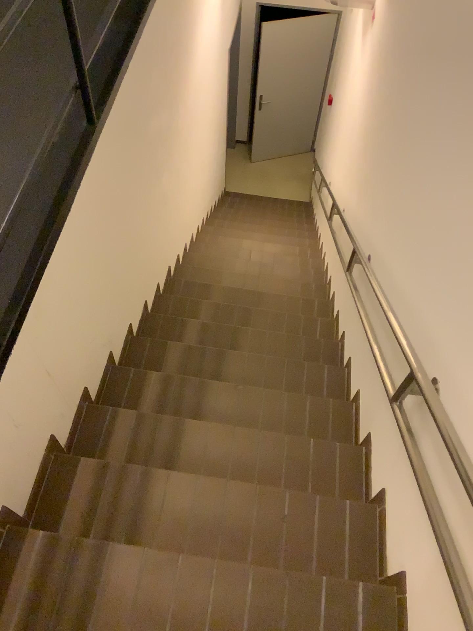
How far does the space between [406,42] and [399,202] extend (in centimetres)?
81

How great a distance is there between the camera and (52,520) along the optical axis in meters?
1.73

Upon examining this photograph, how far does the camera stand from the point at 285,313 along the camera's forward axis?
11.4ft

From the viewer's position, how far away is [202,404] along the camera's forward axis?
7.82 feet

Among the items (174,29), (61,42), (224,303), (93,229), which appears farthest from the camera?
(224,303)

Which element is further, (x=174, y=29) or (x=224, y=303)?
(x=224, y=303)

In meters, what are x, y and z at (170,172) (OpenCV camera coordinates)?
(-0.41, -0.86, 3.30)

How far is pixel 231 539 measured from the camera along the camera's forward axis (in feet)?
5.65

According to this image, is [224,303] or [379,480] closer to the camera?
[379,480]

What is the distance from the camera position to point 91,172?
1868 millimetres

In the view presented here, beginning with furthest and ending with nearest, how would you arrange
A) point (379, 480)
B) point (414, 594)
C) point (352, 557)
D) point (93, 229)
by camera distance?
point (93, 229) → point (379, 480) → point (352, 557) → point (414, 594)

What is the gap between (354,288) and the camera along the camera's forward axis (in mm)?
2846

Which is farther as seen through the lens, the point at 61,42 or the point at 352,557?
the point at 61,42

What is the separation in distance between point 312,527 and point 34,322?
1.13 metres

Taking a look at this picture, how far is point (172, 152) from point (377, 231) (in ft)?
4.76

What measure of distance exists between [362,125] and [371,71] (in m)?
0.33

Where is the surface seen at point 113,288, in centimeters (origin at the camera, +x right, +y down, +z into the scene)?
(-56, -9, 239)

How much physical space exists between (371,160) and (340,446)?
5.16ft

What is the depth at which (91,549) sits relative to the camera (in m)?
1.52

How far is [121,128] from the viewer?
2.19m

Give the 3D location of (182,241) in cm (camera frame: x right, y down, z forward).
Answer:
(-42, -54, 416)

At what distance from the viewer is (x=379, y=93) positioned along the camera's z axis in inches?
114

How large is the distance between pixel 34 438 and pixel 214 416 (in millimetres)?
853
